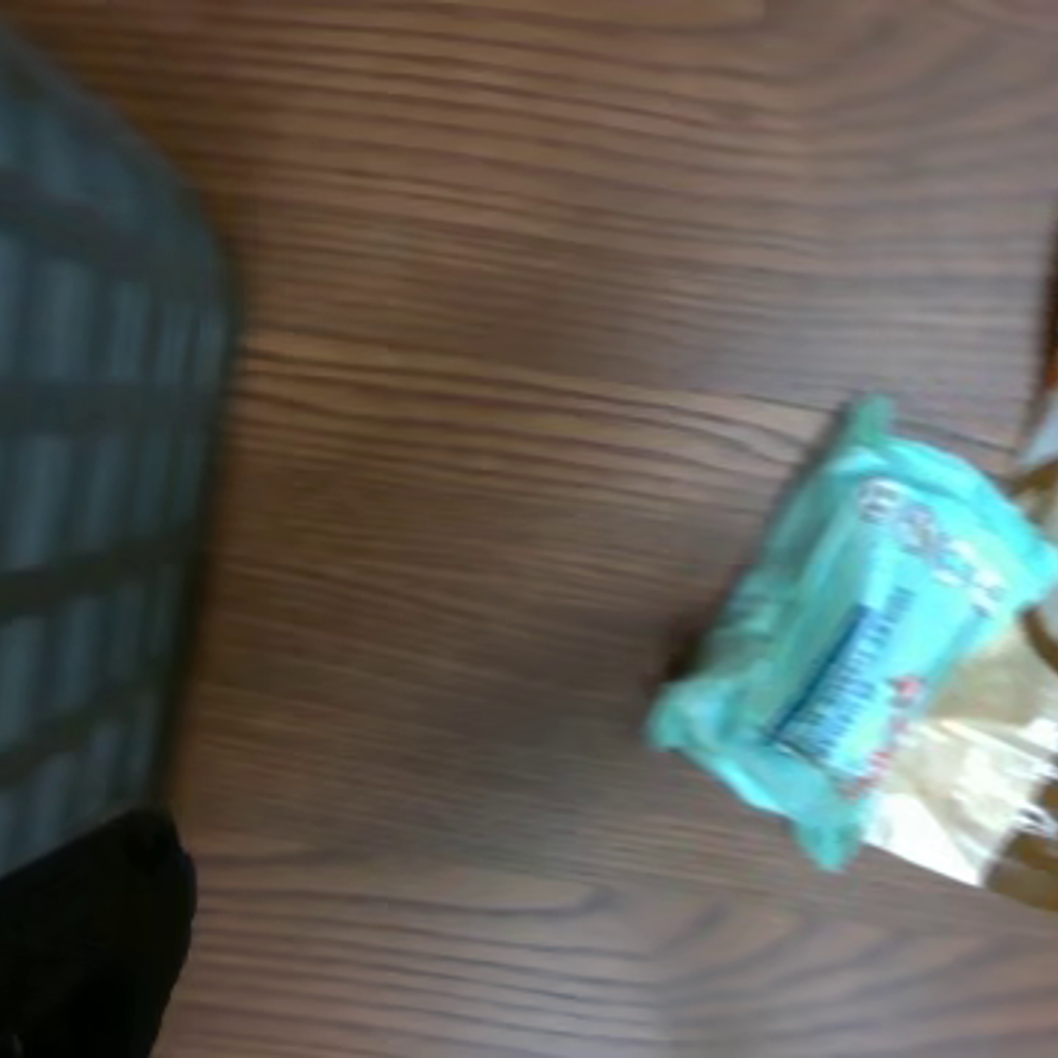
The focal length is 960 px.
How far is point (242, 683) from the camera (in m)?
0.30
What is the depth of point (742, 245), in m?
0.29
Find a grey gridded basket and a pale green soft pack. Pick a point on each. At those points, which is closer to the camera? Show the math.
Grey gridded basket: at (27, 201), depth ≈ 18.1 cm
Pale green soft pack: at (900, 568), depth ≈ 27.4 cm
Depths: 18.1 < 27.4
Closer: grey gridded basket
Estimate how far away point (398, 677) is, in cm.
30.5
